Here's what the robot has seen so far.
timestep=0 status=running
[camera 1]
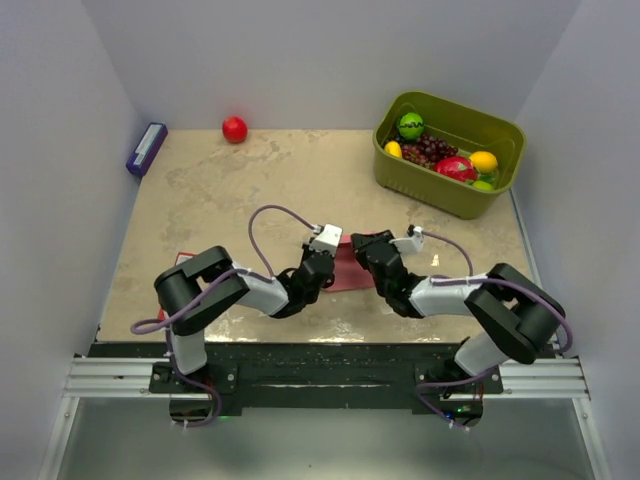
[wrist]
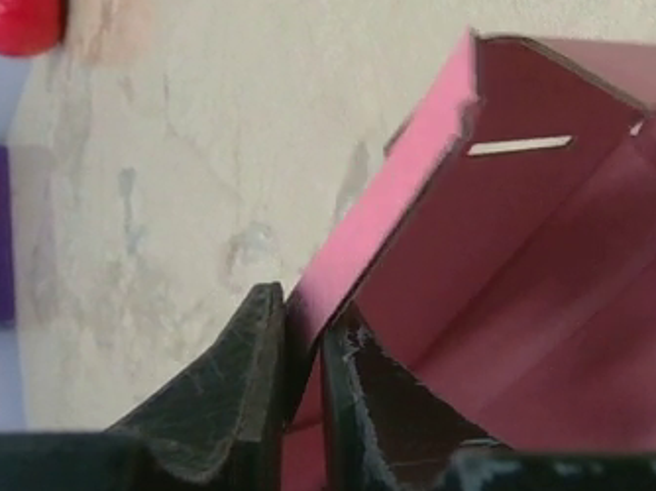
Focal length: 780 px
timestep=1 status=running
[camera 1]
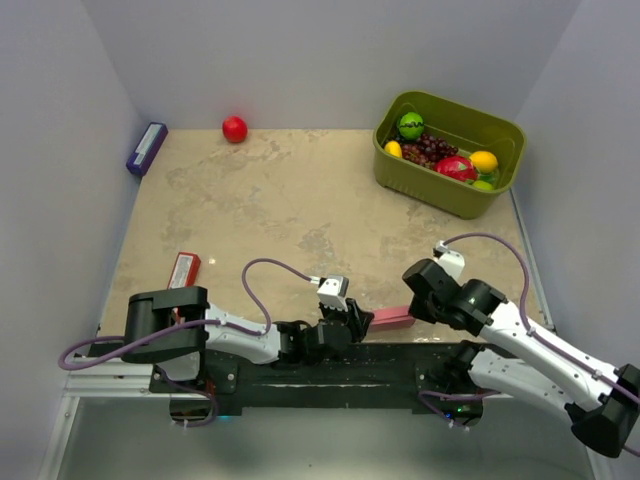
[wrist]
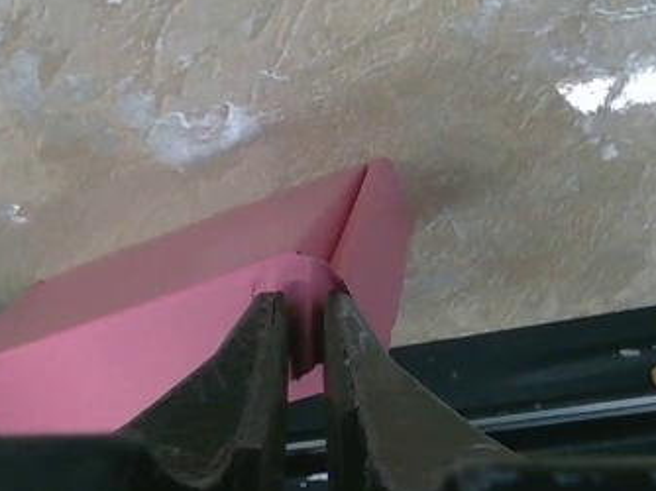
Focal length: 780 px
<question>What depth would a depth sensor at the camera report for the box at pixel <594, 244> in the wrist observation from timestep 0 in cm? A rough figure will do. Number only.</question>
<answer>18</answer>
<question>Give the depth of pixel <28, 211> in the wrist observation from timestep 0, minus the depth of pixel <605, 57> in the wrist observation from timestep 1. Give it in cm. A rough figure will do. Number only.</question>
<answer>52</answer>
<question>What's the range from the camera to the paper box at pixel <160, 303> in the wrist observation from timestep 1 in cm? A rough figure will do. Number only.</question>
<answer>16</answer>
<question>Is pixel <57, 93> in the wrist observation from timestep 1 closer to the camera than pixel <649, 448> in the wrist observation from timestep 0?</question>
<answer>nope</answer>
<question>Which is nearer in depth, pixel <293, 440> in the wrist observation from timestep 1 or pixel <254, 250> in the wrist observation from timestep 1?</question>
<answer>pixel <254, 250> in the wrist observation from timestep 1</answer>
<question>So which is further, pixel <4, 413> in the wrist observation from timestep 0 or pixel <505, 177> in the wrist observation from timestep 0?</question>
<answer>pixel <4, 413> in the wrist observation from timestep 0</answer>
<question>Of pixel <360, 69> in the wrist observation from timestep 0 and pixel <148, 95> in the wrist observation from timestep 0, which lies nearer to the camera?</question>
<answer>pixel <360, 69> in the wrist observation from timestep 0</answer>
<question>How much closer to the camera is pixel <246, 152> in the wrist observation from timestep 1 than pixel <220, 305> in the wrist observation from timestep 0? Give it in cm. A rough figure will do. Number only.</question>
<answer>14</answer>
